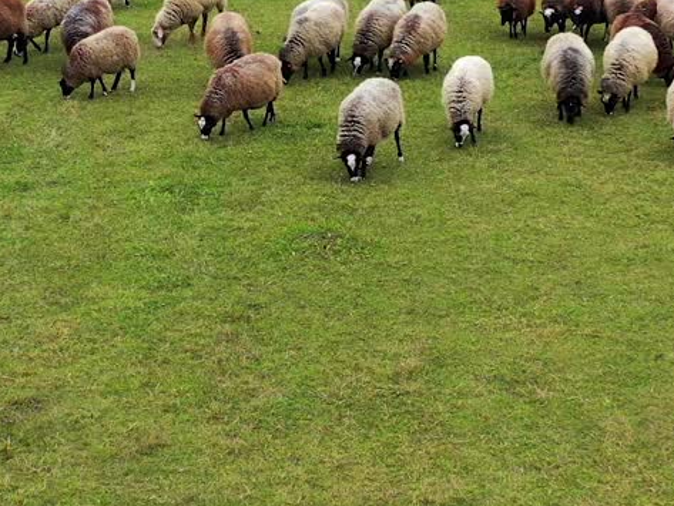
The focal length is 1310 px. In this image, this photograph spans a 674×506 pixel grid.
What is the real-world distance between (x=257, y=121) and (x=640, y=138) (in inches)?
199

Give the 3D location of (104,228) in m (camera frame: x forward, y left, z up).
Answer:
(14.44, 2.56, 0.27)

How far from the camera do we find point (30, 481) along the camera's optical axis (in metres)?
10.1

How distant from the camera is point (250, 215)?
48.2 feet

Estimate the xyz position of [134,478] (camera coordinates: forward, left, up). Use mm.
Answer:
(10136, 1560, -1736)

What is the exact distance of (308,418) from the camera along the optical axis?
1085cm

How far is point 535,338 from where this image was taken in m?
12.0

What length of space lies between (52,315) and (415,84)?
800 centimetres

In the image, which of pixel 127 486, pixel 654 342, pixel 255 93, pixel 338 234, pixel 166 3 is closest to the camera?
pixel 127 486

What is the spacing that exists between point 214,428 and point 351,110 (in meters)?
5.91

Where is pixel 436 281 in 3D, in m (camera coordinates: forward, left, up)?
(13.12, -1.00, -0.28)

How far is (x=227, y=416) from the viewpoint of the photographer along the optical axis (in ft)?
35.7

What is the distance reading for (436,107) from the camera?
1796cm

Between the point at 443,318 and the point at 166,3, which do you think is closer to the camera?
the point at 443,318

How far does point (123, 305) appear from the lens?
12736 millimetres

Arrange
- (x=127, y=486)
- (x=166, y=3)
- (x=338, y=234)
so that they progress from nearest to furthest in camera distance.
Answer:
(x=127, y=486) → (x=338, y=234) → (x=166, y=3)

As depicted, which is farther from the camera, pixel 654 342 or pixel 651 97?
pixel 651 97

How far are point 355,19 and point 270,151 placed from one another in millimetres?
6416

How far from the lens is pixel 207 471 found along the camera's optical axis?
33.4 ft

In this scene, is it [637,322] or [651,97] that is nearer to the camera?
[637,322]

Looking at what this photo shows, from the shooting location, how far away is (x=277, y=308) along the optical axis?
1266 centimetres

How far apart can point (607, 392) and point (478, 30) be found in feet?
38.4

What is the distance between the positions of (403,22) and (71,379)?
9240 millimetres
